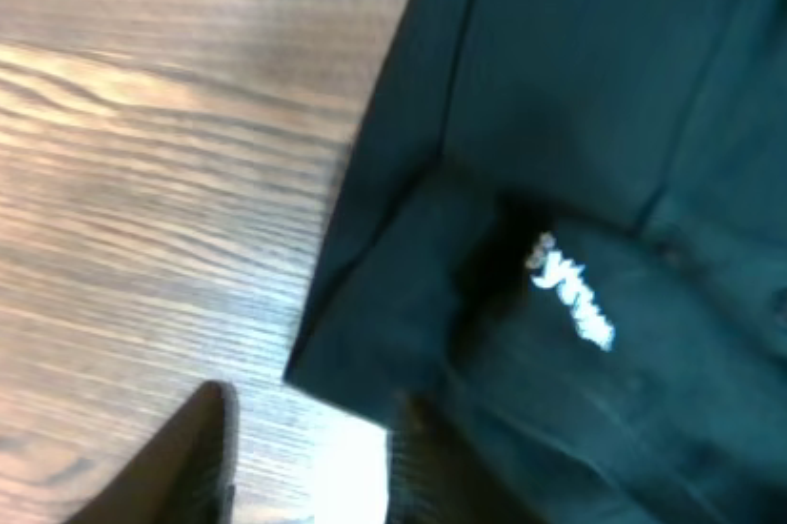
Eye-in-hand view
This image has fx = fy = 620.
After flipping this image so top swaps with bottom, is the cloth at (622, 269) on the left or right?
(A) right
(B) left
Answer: A
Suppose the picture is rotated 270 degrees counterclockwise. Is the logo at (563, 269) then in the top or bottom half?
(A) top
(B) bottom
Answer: B
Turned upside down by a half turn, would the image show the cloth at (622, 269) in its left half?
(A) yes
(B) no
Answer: A
